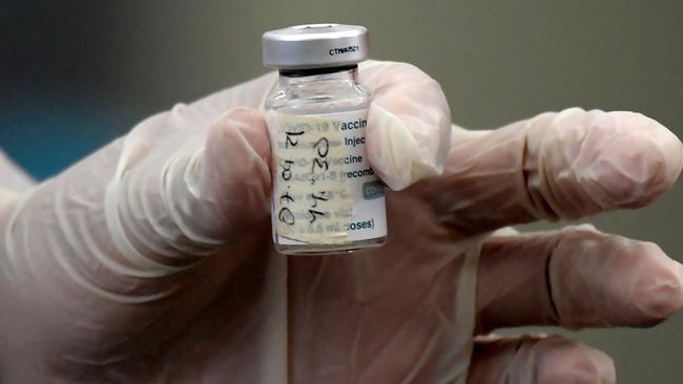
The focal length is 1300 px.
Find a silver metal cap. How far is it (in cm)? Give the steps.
Position in the image: (315, 46)
Edge pixels: (263, 49), (367, 42)
Span in the image = √((367 − 263)² + (49 − 42)²) = 104 px
Real span ≈ 2.1 cm
Depth = focal length × real span ÷ span in the image = 1300 × 2.1 ÷ 104 = 26.2 cm
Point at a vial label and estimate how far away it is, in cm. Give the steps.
Position in the image: (324, 179)
Edge pixels: (307, 114), (340, 243)
Span in the image = √((340 − 307)² + (243 − 114)²) = 133 px
Real span ≈ 2.7 cm
Depth = focal length × real span ÷ span in the image = 1300 × 2.7 ÷ 133 = 26.4 cm
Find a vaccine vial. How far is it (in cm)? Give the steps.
Position in the image: (322, 142)
Edge pixels: (311, 24), (330, 253)
Span in the image = √((330 − 311)² + (253 − 24)²) = 230 px
Real span ≈ 4.6 cm
Depth = focal length × real span ÷ span in the image = 1300 × 4.6 ÷ 230 = 26.0 cm
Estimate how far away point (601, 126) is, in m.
0.286
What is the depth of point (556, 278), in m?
0.326
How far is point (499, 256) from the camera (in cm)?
34.2
